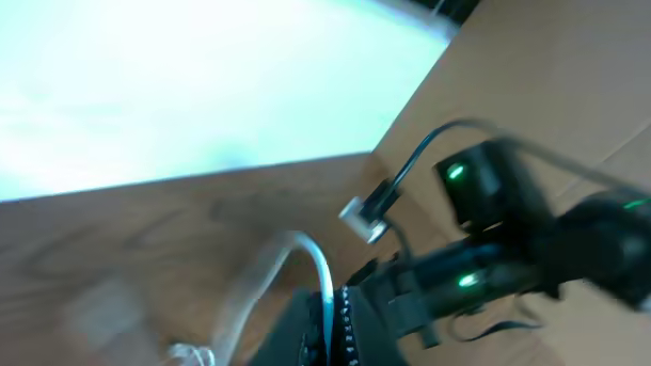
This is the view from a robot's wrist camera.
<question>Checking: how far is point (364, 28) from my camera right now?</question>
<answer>Around 608 mm</answer>
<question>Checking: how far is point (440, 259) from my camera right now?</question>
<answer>Around 287 mm</answer>
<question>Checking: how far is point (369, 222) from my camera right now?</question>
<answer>Around 303 mm</answer>
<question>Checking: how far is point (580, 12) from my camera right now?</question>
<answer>Around 644 mm</answer>
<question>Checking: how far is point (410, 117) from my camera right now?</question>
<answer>Around 919 mm</answer>
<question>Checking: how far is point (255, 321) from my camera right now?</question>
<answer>Around 479 mm</answer>
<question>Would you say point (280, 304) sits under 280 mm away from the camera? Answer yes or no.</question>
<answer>No</answer>
